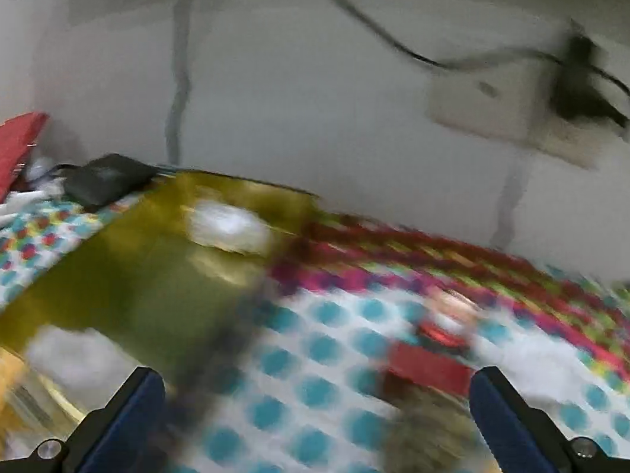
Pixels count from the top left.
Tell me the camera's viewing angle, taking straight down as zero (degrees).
approx. 56 deg
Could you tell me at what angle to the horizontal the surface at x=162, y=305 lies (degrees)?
approx. 2 deg
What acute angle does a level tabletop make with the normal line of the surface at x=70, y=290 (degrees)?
approx. 0 deg
